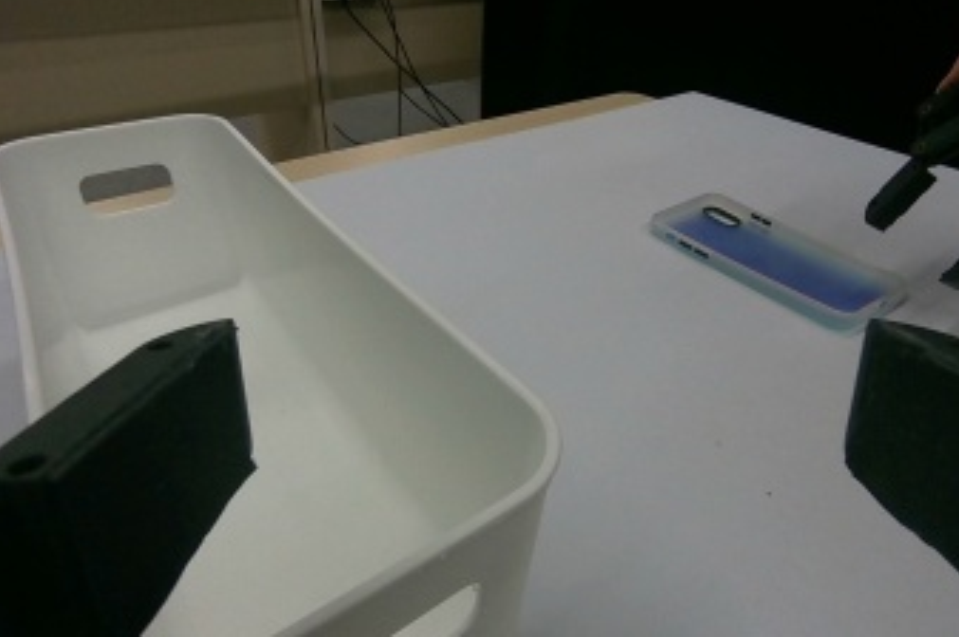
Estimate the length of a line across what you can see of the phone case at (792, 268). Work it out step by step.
Real size ≈ 15.5 cm
Edges: (665, 210), (888, 312)
Size in pixels = sqrt((888 - 665)^2 + (312 - 210)^2) = 245 px
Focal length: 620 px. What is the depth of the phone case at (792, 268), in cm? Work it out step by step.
Depth = focal length * real size / size in pixels = 620 * 15.5 / 245 = 39.2 cm
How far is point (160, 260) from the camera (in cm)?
32.2
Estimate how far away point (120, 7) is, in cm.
135.3
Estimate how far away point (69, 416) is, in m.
0.06
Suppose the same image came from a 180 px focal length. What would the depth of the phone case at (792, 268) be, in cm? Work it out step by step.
Depth = focal length * real size / size in pixels = 180 * 15.5 / 245 = 11.4 cm
